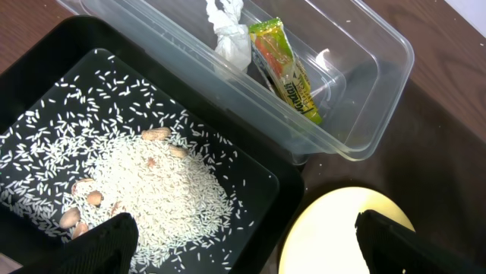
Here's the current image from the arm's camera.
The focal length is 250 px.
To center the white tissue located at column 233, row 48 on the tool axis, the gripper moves 1.1 centimeters left and 4.3 centimeters up.
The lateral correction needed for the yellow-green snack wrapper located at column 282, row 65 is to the right.
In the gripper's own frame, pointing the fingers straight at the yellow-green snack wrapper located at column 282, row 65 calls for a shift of 4.4 centimeters right and 2.3 centimeters up.
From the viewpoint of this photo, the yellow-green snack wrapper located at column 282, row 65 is 27.7 centimeters away.
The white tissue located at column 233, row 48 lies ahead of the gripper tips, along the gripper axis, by 19.5 centimeters.
